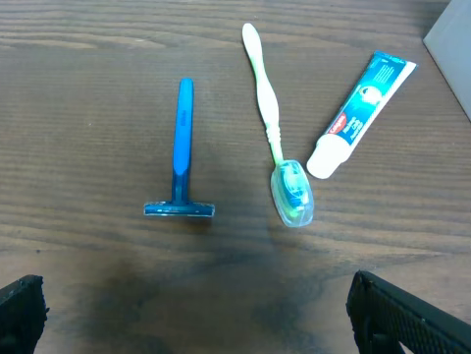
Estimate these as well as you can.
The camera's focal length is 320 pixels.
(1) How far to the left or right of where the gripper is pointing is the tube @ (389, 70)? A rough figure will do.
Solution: right: 152mm
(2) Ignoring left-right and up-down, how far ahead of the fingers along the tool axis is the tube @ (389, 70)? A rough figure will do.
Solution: 181mm
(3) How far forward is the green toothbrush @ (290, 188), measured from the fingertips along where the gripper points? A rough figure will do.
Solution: 92mm
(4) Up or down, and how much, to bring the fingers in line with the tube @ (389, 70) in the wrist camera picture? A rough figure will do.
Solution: up: 40mm
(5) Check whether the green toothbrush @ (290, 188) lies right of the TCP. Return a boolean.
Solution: true
